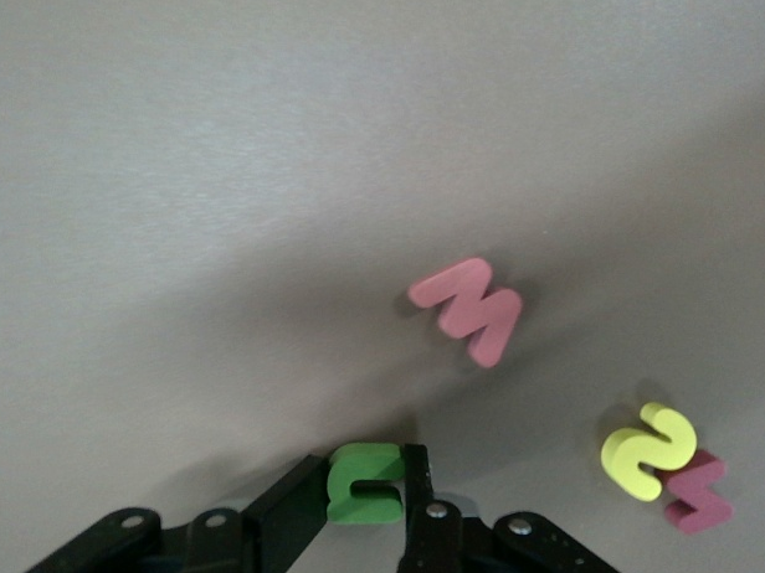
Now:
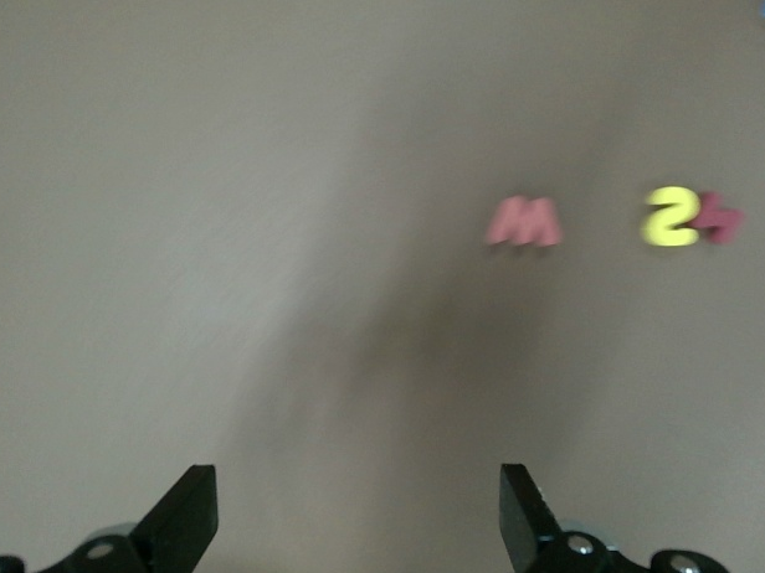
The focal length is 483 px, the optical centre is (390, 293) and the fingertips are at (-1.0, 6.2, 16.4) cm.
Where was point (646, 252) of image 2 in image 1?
[587, 468]
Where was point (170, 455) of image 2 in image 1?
out of view
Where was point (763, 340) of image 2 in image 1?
out of view
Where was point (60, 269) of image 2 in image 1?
out of view
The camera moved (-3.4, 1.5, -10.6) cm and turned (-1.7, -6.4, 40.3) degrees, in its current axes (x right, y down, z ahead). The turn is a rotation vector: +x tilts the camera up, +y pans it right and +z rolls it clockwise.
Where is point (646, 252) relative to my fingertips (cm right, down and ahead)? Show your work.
Same point in image 1: (587, 468)
Lens distortion: small
Corrected for the turn = (587, 468) rotated by (1.7, 6.4, -40.3) degrees = (715, 267)
Shift in x = 715 - 646 = 69 px
Pixels from centre = 715 - 390 = 325 px
Depth = (focal length * move right - pixels from centre * move ahead) / shift = (483 * (-3.4) - 325 * (-10.6)) / 69 = (-1642.2 - (-3445)) / 69 = 1802.8 / 69 = 26.1 cm
Right of the camera ~ 14.0 cm
Down from the camera ~ -2.2 cm
Offset = (right, down, depth) - fingertips = (14.0, -2.2, 26.1) - (-1.0, 6.2, 16.4) = (15.0, -8.4, 9.7) cm
Between the fingers? no
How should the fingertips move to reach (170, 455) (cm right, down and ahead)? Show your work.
Same point in image 1: out of view, so can't triangulate
Estimated depth ~ 24.7 cm
Right of the camera = (x - centre x) * depth / focal length = (170 - 390) * 24.7 / 483 = -11.3 cm
Down from the camera = (y - centre y) * depth / focal length = (455 - 293) * 24.7 / 483 = 8.3 cm
Offset = (right, down, depth) - fingertips = (-11.3, 8.3, 24.7) - (-1.0, 6.2, 16.4) = (-10.3, 2.1, 8.3) cm
Between the fingers? no
